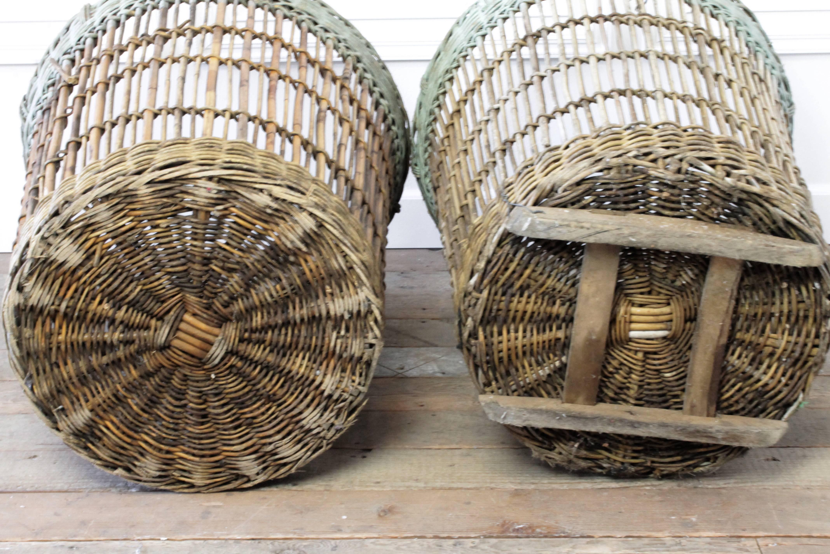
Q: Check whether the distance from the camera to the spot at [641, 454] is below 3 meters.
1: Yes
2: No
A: 1
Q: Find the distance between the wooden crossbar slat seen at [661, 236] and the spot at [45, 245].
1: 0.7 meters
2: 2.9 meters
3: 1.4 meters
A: 1
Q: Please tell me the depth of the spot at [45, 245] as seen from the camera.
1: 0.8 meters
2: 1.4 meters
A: 2
